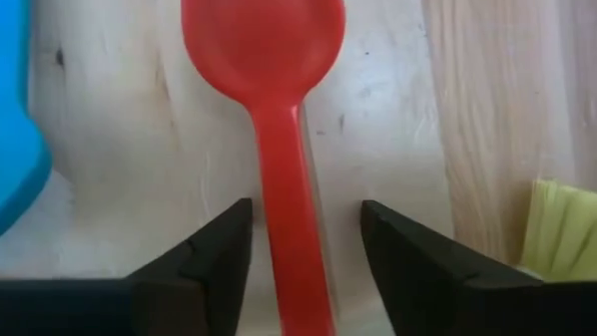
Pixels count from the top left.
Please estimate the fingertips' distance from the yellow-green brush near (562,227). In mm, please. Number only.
78
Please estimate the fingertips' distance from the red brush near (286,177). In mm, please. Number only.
18
